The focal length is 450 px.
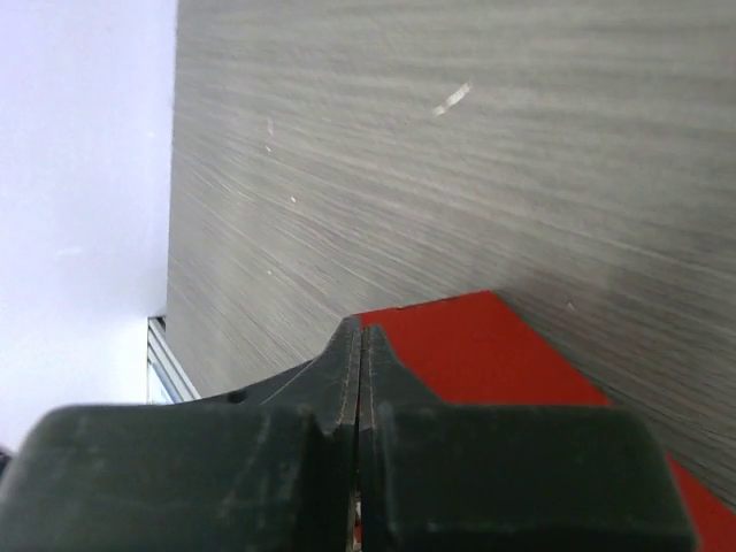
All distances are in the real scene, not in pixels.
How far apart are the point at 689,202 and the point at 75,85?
1.982ft

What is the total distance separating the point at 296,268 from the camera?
0.35m

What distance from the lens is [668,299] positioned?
0.16 metres

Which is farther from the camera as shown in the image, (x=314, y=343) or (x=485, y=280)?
(x=314, y=343)

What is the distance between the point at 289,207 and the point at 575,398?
0.25 metres

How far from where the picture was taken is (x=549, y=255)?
7.54 inches

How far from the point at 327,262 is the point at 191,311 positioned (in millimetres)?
296

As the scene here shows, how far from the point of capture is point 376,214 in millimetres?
272

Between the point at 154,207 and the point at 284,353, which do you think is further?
the point at 154,207

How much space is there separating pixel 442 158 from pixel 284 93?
0.17 metres

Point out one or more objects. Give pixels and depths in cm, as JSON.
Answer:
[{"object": "flat red panel", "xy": [483, 351], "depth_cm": 17.5}]

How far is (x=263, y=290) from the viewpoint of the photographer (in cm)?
39.3

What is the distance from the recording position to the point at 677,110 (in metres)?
0.15

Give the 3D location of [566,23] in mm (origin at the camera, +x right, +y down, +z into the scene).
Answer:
(78, -100, 176)

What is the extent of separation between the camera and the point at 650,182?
160 millimetres

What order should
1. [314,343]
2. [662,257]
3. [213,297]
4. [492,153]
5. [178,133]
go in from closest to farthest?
[662,257]
[492,153]
[314,343]
[213,297]
[178,133]

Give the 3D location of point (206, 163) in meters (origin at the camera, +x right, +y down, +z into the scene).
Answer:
(-0.169, -0.116, 0.465)

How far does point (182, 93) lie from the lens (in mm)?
502
